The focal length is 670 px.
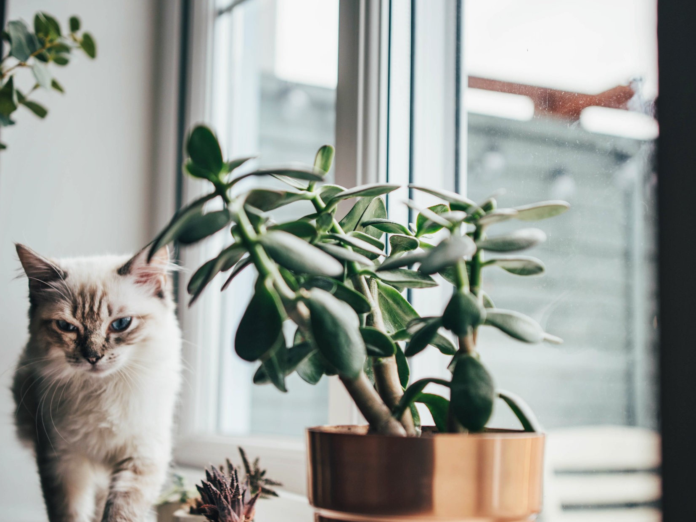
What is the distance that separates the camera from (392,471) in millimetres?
447

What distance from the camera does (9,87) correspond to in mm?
1098

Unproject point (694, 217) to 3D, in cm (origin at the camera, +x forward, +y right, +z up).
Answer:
(41, 21, 3)

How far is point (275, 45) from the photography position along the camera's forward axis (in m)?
1.48

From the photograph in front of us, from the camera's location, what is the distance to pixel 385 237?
87 centimetres

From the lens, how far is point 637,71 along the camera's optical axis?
71 cm

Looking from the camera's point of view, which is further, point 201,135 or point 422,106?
point 422,106

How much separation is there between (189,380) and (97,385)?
59 cm

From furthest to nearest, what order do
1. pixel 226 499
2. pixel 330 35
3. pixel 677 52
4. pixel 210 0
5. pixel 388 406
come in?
pixel 210 0 > pixel 330 35 > pixel 226 499 > pixel 388 406 > pixel 677 52

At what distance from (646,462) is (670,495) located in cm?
26

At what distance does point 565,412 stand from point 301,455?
461 mm

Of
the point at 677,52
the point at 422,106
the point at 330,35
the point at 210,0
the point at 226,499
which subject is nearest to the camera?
the point at 677,52

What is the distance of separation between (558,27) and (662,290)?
0.47 metres

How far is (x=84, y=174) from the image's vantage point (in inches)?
56.8

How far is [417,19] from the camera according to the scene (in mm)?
948

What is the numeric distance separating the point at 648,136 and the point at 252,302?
0.45m

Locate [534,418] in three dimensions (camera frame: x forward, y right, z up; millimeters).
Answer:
(508, 140, -118)

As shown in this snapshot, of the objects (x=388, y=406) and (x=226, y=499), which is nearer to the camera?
(x=388, y=406)

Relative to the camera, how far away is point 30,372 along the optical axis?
0.91 metres

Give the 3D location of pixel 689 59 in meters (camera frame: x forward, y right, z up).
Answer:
(0.43, 0.21, 0.12)

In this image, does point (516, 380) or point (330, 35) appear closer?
point (516, 380)

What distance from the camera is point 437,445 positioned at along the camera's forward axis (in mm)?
442

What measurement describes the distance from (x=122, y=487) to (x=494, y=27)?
739 mm
